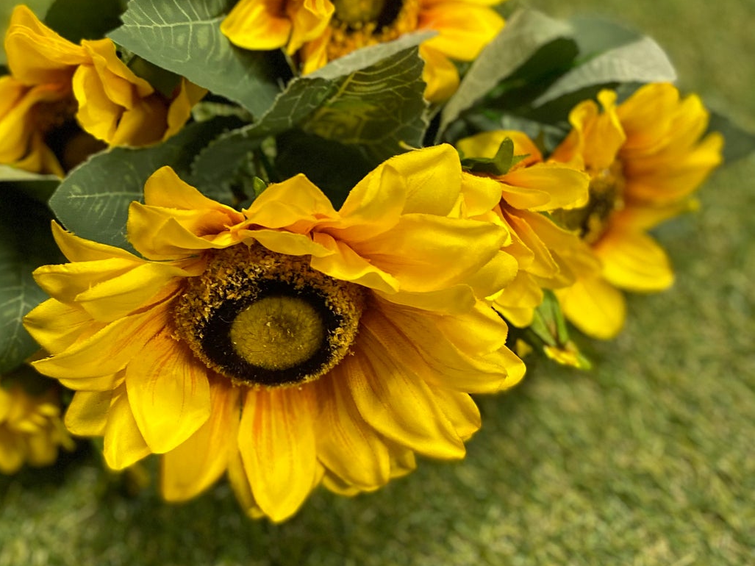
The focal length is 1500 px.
Input: Depth-wise, the yellow-green center disc near 278,332 or the surface at 529,463: which comes first?
Output: yellow-green center disc near 278,332
Input: Not the pixel distance, the real one: how far is the yellow-green center disc near 278,332 from the green leaf near 336,112 in centimetres? Roughly is fine. Just the number.
Output: 5
Input: How distant is the surface at 676,532 from the yellow sunflower near 285,332 in centimetres? Roughly is fine. Just the number.
Output: 15
Input: The dark sunflower center near 267,318 is how far from the camera in centimetres? Roughly is fine. Just the number.
Output: 34
Input: For the surface at 676,532 and the surface at 326,453, which is farther from the camera?
Output: surface at 676,532
Input: Camera-to-yellow sunflower near 285,332 range in centimetres? Roughly is fine. Just the number.
Output: 34
